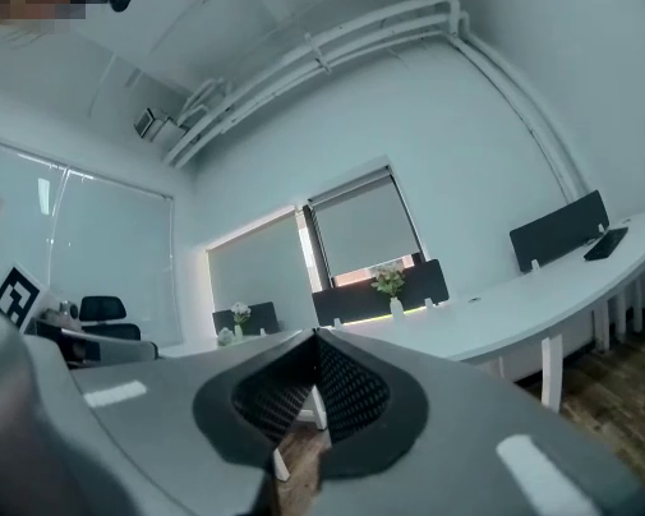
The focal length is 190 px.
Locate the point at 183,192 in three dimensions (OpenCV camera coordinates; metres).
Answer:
(-1.688, -0.758, 1.948)

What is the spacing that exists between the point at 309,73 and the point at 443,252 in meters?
1.771

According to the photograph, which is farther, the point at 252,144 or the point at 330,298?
the point at 252,144

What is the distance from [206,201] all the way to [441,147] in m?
2.310

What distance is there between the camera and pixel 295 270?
5.123ft

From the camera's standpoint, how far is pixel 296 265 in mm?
1561

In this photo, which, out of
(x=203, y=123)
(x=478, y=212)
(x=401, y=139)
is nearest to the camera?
(x=478, y=212)

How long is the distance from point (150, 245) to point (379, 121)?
2.359 metres

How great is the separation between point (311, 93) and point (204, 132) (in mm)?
1226

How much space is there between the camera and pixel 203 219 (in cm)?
193.8

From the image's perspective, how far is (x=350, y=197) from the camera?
4.760 feet

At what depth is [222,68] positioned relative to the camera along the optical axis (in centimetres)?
138.8

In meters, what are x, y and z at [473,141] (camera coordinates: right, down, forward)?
(0.988, -0.736, 0.924)

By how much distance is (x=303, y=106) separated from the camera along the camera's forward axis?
4.857 feet

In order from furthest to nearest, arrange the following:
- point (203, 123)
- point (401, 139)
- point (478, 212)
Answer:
point (203, 123), point (401, 139), point (478, 212)

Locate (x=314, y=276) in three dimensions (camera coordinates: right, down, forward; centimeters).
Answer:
(-6.2, 15.1, 156.1)

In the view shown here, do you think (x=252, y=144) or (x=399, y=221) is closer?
(x=399, y=221)

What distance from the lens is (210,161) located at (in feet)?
6.583

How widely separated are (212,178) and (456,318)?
8.179ft

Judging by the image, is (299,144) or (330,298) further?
(299,144)

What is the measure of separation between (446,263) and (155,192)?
8.985 feet

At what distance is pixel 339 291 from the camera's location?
1.184 meters

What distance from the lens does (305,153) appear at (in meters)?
1.426
